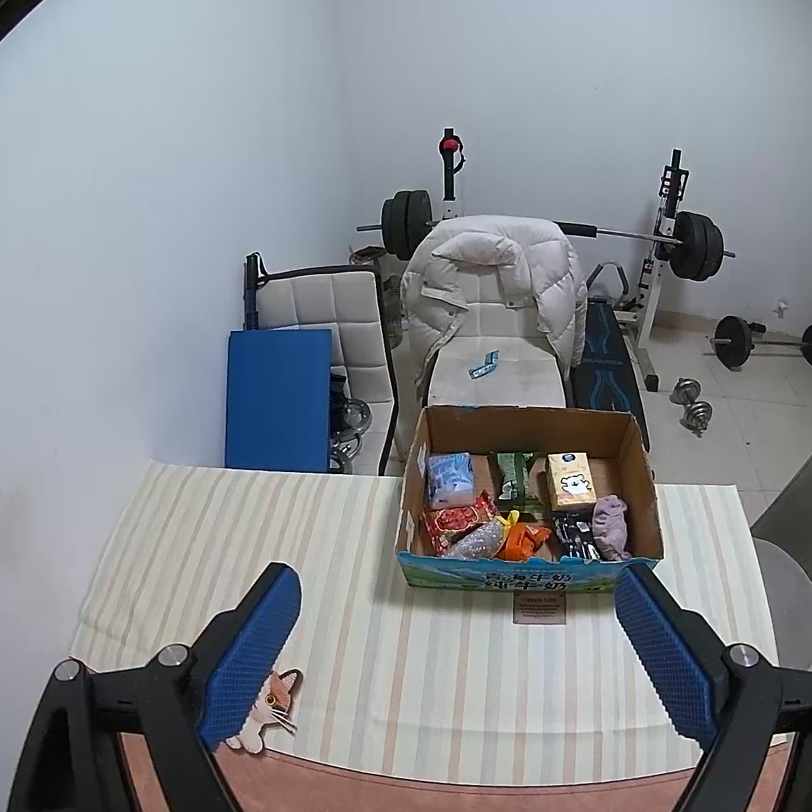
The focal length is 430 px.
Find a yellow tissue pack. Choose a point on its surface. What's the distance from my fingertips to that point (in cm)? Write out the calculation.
Where the fingertips would meet: pixel (451, 555), depth: about 13.1 cm
Yellow tissue pack: pixel (572, 486), depth: about 61.0 cm
Ahead = object depth - fingertip depth = 61.0 - 13.1 = 47.9 cm
Right of the fingertips: about 17.8 cm
Down from the fingertips: about 2.8 cm
Distance = sqrt(ahead^2 + right^2 + down^2) = sqrt(47.9^2 + 17.8^2 + 2.8^2) = 51.2 cm
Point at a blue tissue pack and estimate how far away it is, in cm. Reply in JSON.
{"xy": [451, 479], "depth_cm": 61.4}
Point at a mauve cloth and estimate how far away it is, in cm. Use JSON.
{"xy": [612, 527], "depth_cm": 56.4}
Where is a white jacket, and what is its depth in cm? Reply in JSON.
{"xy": [547, 274], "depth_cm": 125.5}
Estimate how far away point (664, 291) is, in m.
2.035
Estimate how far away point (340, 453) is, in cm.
112.7
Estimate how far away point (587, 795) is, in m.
0.371
